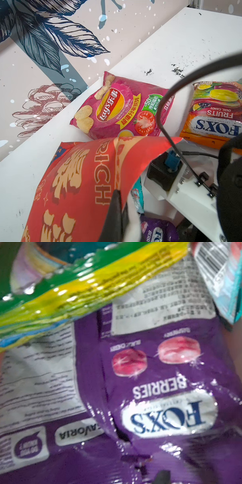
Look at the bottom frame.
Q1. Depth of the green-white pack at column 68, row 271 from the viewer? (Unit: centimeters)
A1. 10.3 cm

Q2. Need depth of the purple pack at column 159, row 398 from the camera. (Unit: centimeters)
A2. 10.0 cm

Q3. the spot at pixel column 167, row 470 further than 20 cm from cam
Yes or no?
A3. no

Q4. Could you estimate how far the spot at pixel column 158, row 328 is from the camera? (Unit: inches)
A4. 4.2 in

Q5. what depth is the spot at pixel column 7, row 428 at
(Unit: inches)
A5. 6.4 in

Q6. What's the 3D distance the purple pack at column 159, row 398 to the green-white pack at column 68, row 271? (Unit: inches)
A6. 2.3 in

